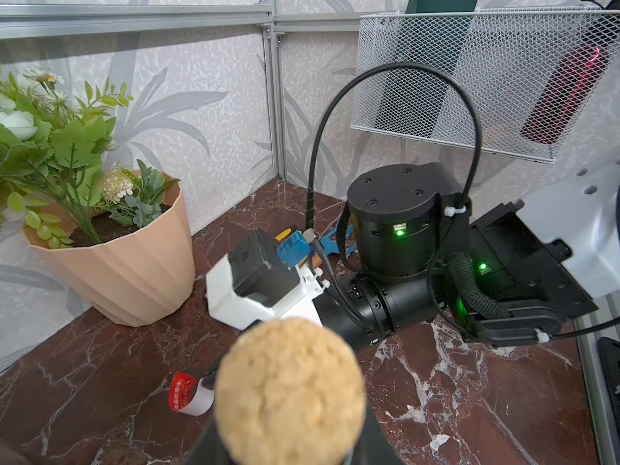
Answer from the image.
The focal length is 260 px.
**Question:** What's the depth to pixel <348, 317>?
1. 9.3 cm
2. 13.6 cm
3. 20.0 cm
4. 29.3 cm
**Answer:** 3

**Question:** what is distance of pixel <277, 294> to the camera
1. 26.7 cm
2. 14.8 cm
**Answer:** 2

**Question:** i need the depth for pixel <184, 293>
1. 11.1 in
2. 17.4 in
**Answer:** 2

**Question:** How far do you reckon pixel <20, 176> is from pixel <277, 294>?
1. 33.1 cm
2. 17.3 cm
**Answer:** 1

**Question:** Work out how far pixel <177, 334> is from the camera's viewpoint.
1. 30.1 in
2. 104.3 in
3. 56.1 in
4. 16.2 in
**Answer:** 4

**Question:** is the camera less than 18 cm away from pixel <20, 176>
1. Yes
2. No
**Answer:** 2

